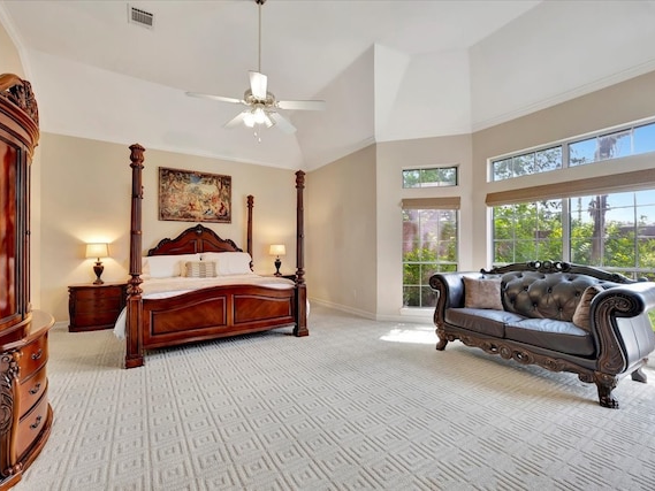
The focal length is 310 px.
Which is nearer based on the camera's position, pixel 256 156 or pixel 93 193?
pixel 93 193

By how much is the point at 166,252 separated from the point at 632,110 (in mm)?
6667

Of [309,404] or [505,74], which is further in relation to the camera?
[505,74]

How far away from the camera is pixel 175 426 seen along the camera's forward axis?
212cm

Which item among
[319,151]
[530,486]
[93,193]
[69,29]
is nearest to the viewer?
[530,486]

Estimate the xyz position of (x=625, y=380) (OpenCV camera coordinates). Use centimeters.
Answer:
(281, 127, 301)

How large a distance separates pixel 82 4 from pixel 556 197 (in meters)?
6.03

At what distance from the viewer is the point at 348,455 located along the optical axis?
6.07 ft

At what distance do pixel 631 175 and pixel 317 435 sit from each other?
408 cm

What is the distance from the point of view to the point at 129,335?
319 cm

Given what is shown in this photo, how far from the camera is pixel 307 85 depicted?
5.00 m

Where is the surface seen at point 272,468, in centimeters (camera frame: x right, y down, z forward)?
(-32, 127, 173)

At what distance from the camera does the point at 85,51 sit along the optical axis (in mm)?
4040

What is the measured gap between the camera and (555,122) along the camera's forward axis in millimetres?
4045

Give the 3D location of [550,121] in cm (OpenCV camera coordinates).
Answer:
(288, -161, 409)

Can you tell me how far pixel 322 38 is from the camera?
13.1 feet

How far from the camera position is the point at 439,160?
201 inches

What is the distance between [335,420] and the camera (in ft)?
7.34

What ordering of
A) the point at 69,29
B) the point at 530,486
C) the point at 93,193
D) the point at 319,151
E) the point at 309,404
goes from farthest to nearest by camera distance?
the point at 319,151 → the point at 93,193 → the point at 69,29 → the point at 309,404 → the point at 530,486

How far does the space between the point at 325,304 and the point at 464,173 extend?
368 centimetres

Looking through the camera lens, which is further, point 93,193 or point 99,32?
point 93,193

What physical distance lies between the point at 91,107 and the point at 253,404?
16.9 feet

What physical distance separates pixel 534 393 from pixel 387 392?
126 cm
